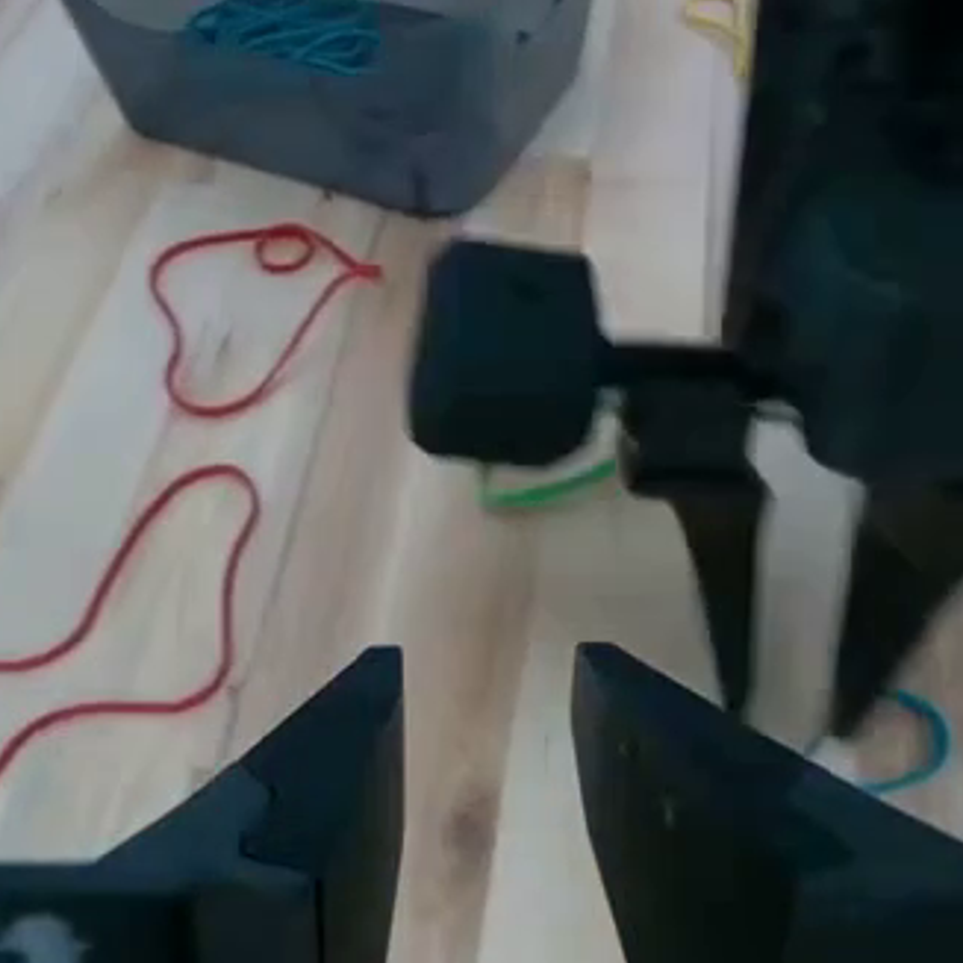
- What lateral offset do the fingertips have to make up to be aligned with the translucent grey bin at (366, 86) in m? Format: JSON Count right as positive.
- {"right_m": -0.026}
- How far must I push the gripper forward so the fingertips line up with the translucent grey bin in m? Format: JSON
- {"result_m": 0.259}
